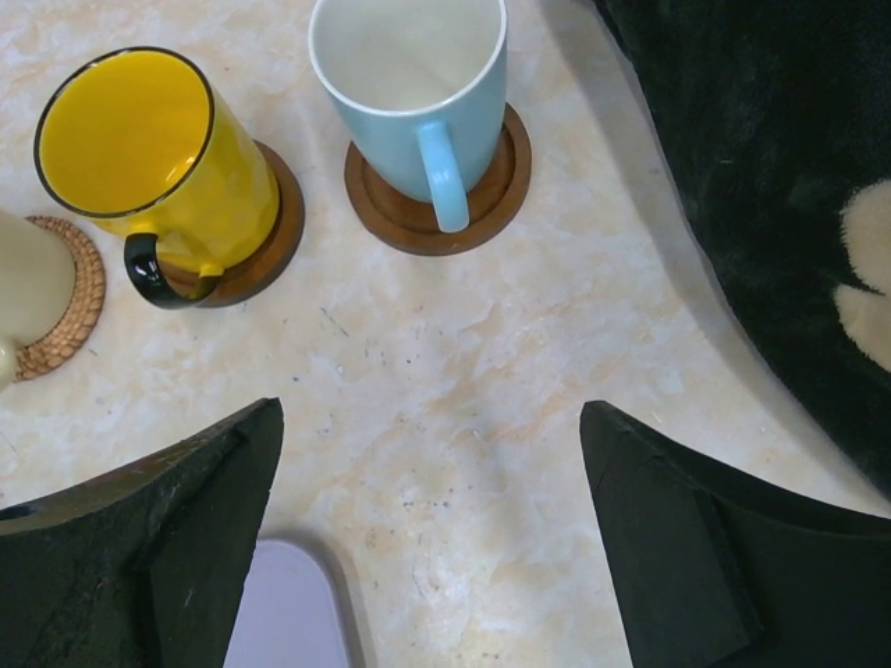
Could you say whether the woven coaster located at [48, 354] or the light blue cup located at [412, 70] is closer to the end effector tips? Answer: The light blue cup.
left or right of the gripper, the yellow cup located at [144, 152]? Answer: Left.
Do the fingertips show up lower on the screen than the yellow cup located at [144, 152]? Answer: Yes.
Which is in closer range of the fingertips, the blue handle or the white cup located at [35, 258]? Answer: The blue handle.
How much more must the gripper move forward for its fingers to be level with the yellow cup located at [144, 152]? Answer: 19.0 cm.
